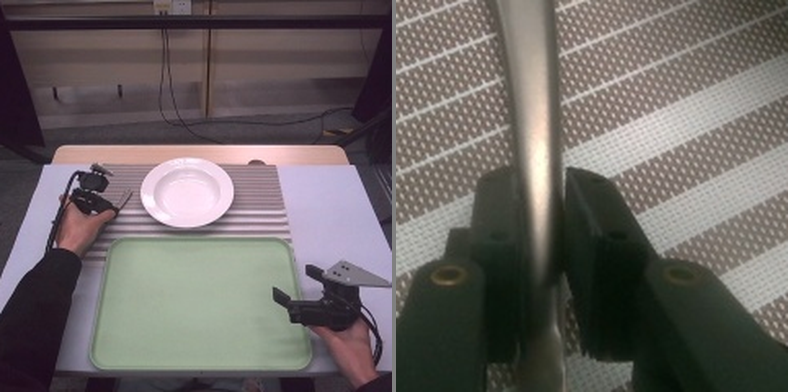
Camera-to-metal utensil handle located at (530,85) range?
10.0 cm.

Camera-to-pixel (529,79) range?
10.0 cm.

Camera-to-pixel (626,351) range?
8.2 cm.

